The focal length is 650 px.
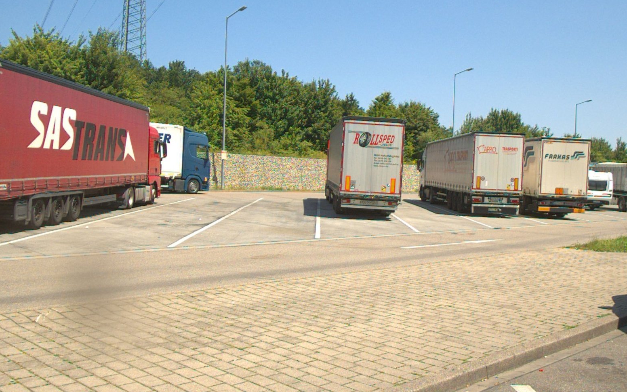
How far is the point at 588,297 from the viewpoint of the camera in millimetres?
8622

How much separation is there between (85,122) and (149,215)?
14.6 ft

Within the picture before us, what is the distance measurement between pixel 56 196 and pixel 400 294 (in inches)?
531

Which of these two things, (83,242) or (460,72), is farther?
(460,72)

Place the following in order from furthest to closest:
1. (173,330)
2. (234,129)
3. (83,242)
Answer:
(234,129) → (83,242) → (173,330)

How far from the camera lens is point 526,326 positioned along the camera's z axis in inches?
272

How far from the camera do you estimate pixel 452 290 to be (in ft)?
29.1

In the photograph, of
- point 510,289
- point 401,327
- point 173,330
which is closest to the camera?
point 173,330

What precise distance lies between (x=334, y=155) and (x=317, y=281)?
76.8 ft

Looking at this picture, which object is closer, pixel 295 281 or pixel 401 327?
pixel 401 327

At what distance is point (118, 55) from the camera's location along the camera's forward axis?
44882mm

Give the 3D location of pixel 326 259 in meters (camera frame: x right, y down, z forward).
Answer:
(0.26, 1.21, 13.09)

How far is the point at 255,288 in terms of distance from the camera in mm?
8549

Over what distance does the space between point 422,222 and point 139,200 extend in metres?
11.8

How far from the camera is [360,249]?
15.4m

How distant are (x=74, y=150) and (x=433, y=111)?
5757cm

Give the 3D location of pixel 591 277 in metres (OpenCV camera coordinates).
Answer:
(4.48, 1.25, 10.43)

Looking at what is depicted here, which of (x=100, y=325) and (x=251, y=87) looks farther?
(x=251, y=87)

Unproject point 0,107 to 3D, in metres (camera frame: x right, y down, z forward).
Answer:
(-7.23, -1.96, 15.25)

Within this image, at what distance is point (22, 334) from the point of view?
19.4ft

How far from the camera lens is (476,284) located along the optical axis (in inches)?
371

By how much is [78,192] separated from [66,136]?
199 centimetres

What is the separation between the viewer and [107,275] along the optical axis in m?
10.5
